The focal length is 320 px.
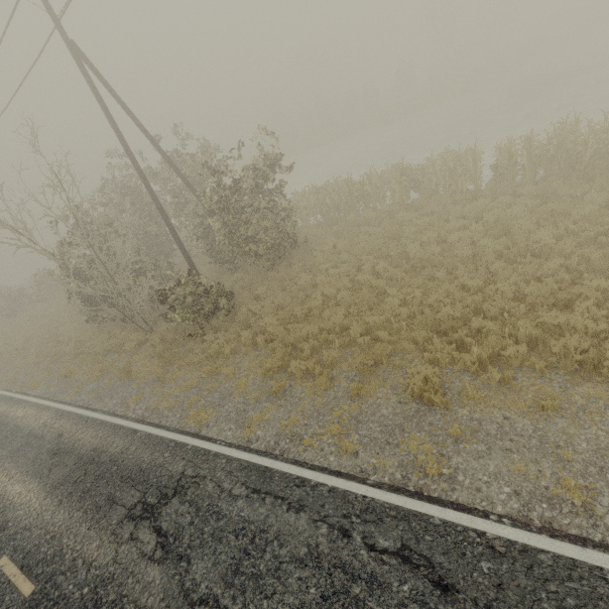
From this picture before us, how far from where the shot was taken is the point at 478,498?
5070 millimetres

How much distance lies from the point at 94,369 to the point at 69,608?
913 cm

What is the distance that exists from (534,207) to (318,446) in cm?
1138

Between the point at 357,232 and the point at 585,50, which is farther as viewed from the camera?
the point at 585,50

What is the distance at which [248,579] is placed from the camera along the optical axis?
515 cm

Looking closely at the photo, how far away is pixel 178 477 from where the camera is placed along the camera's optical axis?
7370 millimetres

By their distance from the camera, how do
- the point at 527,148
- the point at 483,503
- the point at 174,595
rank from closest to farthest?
the point at 483,503 < the point at 174,595 < the point at 527,148

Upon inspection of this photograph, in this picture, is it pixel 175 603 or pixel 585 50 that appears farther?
pixel 585 50

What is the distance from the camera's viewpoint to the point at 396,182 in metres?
16.9

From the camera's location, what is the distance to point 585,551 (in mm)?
4083

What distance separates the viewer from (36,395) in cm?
1406

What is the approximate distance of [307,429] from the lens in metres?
7.36

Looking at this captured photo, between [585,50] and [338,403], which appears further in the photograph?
[585,50]

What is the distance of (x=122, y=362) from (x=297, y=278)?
7.97m

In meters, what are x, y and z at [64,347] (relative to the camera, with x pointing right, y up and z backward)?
(-13.38, -2.40, -17.78)

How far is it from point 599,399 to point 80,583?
10.2 metres

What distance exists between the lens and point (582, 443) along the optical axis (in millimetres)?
5162

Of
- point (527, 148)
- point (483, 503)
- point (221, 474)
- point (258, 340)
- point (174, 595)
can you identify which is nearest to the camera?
point (483, 503)

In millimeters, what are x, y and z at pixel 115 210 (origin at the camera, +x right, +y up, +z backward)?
(-11597, 5761, -19520)

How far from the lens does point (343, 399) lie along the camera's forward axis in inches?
303

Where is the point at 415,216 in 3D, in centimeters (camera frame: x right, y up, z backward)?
(501, 398, -1435)
